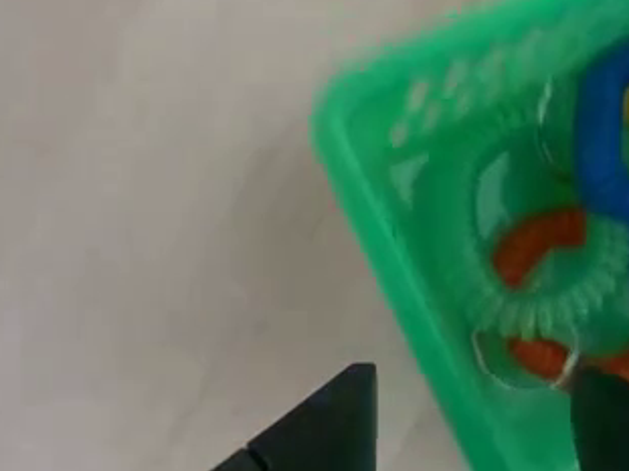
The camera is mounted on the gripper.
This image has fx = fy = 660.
the surface at (520, 427) z-depth (m): 0.150
camera range to the surface at (33, 326) (m): 0.148
the surface at (397, 364) camera depth (m): 0.153
the surface at (538, 235) distance to camera (m): 0.144
depth reading for the surface at (146, 387) (m): 0.150
